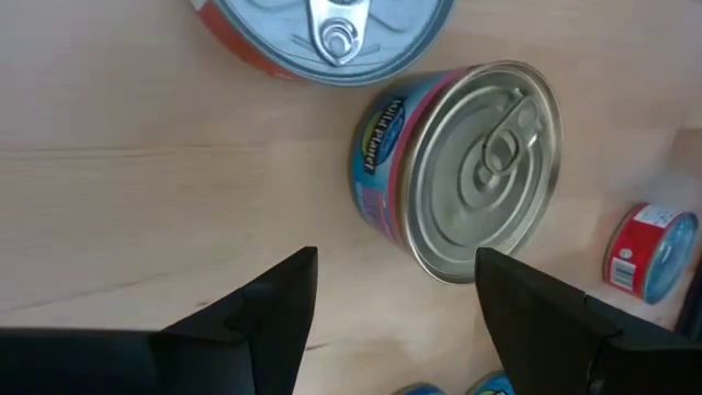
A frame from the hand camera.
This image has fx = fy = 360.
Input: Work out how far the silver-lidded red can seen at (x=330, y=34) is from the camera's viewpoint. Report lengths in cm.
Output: 9.8 cm
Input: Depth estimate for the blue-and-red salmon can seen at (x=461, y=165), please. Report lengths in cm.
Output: 11.8 cm
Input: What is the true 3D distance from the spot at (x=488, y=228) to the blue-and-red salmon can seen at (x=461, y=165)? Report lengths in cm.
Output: 3.2 cm
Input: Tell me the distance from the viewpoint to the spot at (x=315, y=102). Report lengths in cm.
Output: 13.1 cm
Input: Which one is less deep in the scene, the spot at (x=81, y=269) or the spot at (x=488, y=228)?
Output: the spot at (x=81, y=269)
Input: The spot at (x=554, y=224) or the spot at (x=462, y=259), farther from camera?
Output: the spot at (x=554, y=224)
